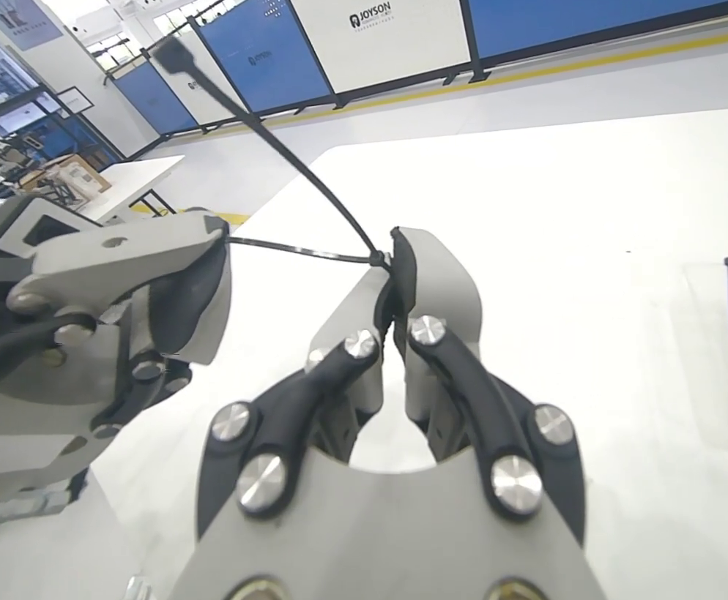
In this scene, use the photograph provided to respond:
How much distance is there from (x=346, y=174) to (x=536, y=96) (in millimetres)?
1522

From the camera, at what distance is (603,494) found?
6.95 inches

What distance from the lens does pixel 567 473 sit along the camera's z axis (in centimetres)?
6.2

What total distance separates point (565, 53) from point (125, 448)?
2352 millimetres

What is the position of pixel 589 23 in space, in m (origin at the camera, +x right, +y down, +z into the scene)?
(1.123, -1.379, 1.276)

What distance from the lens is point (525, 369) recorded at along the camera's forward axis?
0.766 ft

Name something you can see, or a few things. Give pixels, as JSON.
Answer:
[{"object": "black zip tie", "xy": [277, 149]}]

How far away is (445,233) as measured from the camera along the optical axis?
35.1cm

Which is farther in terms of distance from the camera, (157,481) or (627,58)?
(627,58)

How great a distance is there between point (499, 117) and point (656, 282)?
1.62m

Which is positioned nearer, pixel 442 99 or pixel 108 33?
pixel 442 99

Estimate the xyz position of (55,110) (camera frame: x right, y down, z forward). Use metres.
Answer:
(-3.049, -1.950, 3.603)

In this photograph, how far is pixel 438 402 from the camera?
8.7 centimetres

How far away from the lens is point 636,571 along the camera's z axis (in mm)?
156

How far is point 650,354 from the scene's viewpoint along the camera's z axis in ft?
0.64

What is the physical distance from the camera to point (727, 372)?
17.0 centimetres

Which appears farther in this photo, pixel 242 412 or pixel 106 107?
pixel 106 107

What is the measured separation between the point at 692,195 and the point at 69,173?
7.151 feet
